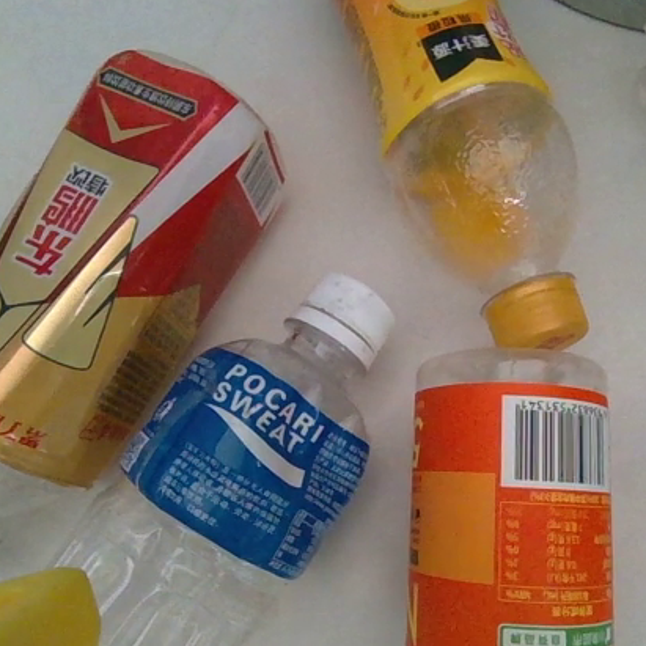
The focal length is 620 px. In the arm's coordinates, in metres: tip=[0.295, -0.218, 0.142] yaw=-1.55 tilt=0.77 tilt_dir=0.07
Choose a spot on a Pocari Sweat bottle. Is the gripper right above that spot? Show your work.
Pocari Sweat bottle: pixel (245, 464)
Where the gripper would land: (398, 586)
Gap right in the picture: about -0.039 m
Gap up in the picture: about 0.032 m
Picture right, in the arm's axes = (cos(yaw), sin(yaw)) = (cos(-1.55), sin(-1.55)) = (0.021, -1.000)
Picture up, in the arm's axes = (-sin(yaw), cos(yaw)) = (1.000, 0.021)
Move = gap right * picture right + gap up * picture up = -0.039 * (0.021, -1.000) + 0.032 * (1.000, 0.021) = (0.031, 0.040) m
Goal = tip + move = (0.295, -0.218) + (0.031, 0.040) = (0.326, -0.178) m
Distance to move = sqrt(0.031^2 + 0.040^2) = 0.051 m
Lined up (within 0.02 m)? 0.051 >= 0.02, so no
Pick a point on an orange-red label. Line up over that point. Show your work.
Orange-red label: pixel (511, 577)
Where the gripper would land: (398, 586)
Gap right in the picture: about 0.029 m
Gap up in the picture: about 0.002 m
Picture right, in the arm's axes = (cos(yaw), sin(yaw)) = (cos(-1.55), sin(-1.55)) = (0.021, -1.000)
Picture up, in the arm's axes = (-sin(yaw), cos(yaw)) = (1.000, 0.021)
Move = gap right * picture right + gap up * picture up = 0.029 * (0.021, -1.000) + 0.002 * (1.000, 0.021) = (0.003, -0.029) m
Goal = tip + move = (0.295, -0.218) + (0.003, -0.029) = (0.298, -0.247) m
Distance to move = sqrt(0.003^2 + (-0.029)^2) = 0.029 m
Lined up already (within 0.02 m)? 0.029 >= 0.02, so no
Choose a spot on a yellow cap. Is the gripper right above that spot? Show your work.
Yellow cap: pixel (538, 313)
Where the gripper would land: (398, 586)
Gap right in the picture: about 0.046 m
Gap up in the picture: about 0.080 m
Picture right, in the arm's axes = (cos(yaw), sin(yaw)) = (cos(-1.55), sin(-1.55)) = (0.021, -1.000)
Picture up, in the arm's axes = (-sin(yaw), cos(yaw)) = (1.000, 0.021)
Move = gap right * picture right + gap up * picture up = 0.046 * (0.021, -1.000) + 0.080 * (1.000, 0.021) = (0.081, -0.044) m
Goal = tip + move = (0.295, -0.218) + (0.081, -0.044) = (0.376, -0.262) m
Distance to move = sqrt(0.081^2 + (-0.044)^2) = 0.092 m
Lined up (within 0.02 m)? 0.092 >= 0.02, so no
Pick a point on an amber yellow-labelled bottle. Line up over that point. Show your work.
Amber yellow-labelled bottle: pixel (480, 156)
Where the gripper would land: (398, 586)
Gap right in the picture: about 0.030 m
Gap up in the picture: about 0.129 m
Picture right, in the arm's axes = (cos(yaw), sin(yaw)) = (cos(-1.55), sin(-1.55)) = (0.021, -1.000)
Picture up, in the arm's axes = (-sin(yaw), cos(yaw)) = (1.000, 0.021)
Move = gap right * picture right + gap up * picture up = 0.030 * (0.021, -1.000) + 0.129 * (1.000, 0.021) = (0.130, -0.027) m
Goal = tip + move = (0.295, -0.218) + (0.130, -0.027) = (0.425, -0.245) m
Distance to move = sqrt(0.130^2 + (-0.027)^2) = 0.133 m
Lined up already (within 0.02 m)? 0.133 >= 0.02, so no
